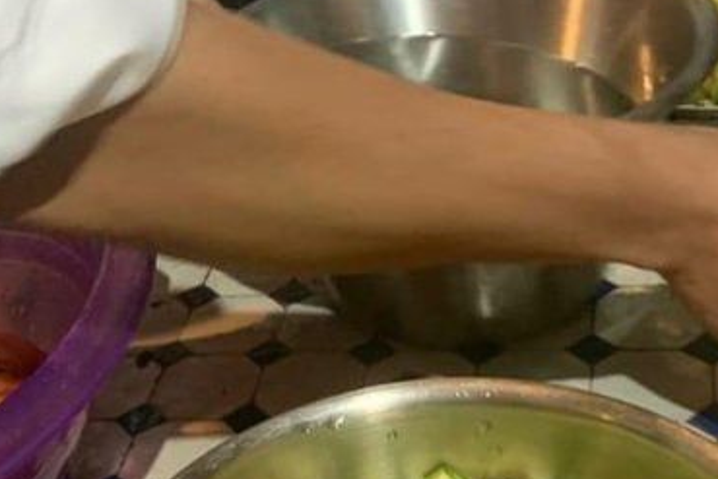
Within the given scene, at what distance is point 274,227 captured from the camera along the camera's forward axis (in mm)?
475

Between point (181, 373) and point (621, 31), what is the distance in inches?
14.8

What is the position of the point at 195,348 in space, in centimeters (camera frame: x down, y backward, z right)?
(7, -85, -11)

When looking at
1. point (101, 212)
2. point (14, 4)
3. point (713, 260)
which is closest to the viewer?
point (14, 4)

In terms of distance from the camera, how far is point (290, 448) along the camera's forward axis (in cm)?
64

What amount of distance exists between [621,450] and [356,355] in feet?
0.76

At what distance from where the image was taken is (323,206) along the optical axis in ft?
1.56

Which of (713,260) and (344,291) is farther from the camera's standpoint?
(344,291)

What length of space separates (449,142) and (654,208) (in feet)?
0.34

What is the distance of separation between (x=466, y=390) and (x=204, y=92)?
279mm

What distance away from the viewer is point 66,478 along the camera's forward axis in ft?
2.31

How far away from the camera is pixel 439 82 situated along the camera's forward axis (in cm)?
94

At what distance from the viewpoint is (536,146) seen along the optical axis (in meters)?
0.50

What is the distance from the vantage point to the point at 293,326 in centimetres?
85

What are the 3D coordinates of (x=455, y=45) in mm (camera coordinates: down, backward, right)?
(-137, -939, 67)

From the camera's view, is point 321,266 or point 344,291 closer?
point 321,266

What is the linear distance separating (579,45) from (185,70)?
56 cm

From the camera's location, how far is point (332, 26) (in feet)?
3.15

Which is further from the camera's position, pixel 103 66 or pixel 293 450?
pixel 293 450

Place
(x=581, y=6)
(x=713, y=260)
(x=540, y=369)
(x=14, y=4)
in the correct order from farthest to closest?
(x=581, y=6)
(x=540, y=369)
(x=713, y=260)
(x=14, y=4)

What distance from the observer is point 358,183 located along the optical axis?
47 centimetres

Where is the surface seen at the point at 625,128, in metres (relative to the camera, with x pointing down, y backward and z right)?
(-0.04, -0.53, 0.10)

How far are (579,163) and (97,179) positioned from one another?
19cm
